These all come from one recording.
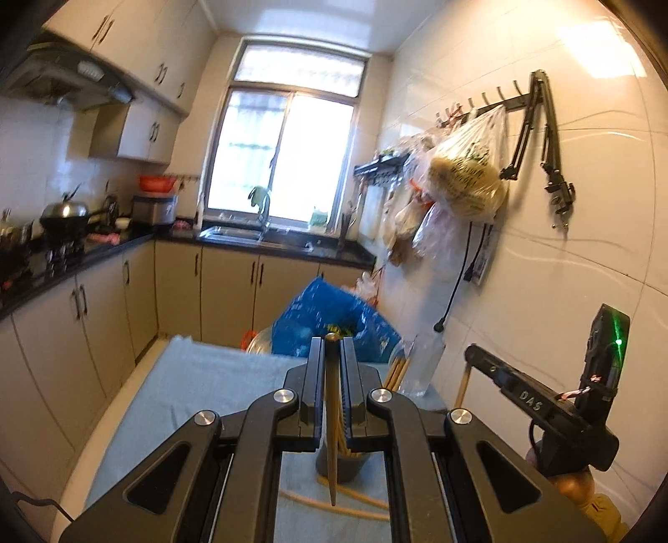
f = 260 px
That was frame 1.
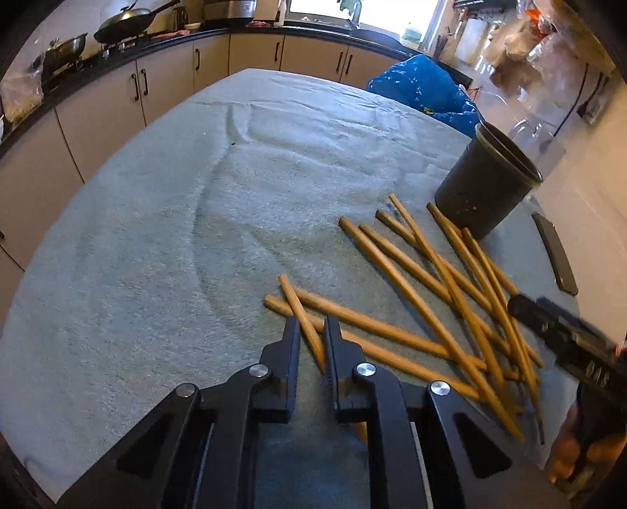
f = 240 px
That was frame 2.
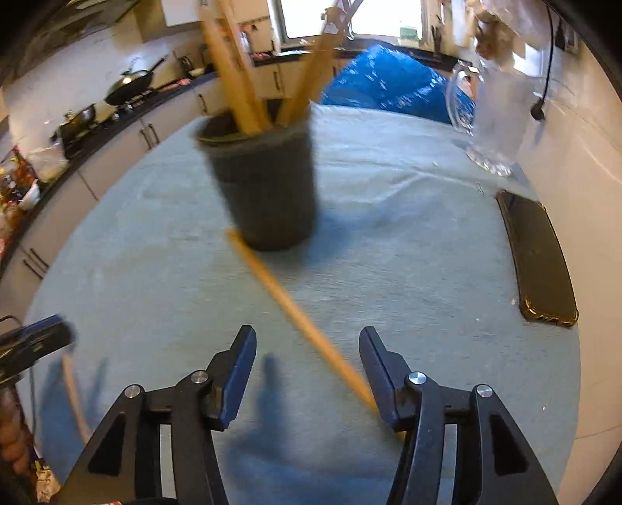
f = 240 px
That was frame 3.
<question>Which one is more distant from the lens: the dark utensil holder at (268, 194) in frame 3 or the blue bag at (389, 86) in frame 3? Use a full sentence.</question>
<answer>Between the dark utensil holder at (268, 194) in frame 3 and the blue bag at (389, 86) in frame 3, the one lying at greater depth is the blue bag.</answer>
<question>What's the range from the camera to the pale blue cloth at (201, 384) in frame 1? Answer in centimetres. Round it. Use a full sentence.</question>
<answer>The pale blue cloth at (201, 384) in frame 1 lies at roughly 45 centimeters from the camera.</answer>
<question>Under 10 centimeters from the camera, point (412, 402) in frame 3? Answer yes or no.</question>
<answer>yes</answer>
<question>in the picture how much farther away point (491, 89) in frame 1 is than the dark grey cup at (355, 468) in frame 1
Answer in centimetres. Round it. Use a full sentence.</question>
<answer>The depth of point (491, 89) in frame 1 exceeds that of the dark grey cup at (355, 468) in frame 1 by 25 centimeters.</answer>
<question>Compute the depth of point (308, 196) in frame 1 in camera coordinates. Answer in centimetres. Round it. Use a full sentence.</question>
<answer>Along the camera's viewing axis, point (308, 196) in frame 1 is 202 centimeters out.</answer>
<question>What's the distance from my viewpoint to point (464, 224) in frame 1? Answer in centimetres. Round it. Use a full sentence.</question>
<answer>Point (464, 224) in frame 1 sits 72 centimeters from the camera.</answer>
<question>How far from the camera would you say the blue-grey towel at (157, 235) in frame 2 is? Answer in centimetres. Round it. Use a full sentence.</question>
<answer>Relative to the camera, the blue-grey towel at (157, 235) in frame 2 sits at a depth of 14 centimeters.</answer>
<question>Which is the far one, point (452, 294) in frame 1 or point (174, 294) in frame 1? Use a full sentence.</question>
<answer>Of the pair point (452, 294) in frame 1 and point (174, 294) in frame 1, the one farther out is point (174, 294) in frame 1.</answer>
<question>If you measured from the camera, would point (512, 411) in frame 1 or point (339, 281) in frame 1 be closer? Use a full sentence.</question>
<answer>Weighing point (512, 411) in frame 1 against point (339, 281) in frame 1 for camera distance, the nearer is point (512, 411) in frame 1.</answer>
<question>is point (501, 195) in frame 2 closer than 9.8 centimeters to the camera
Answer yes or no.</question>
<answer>no</answer>
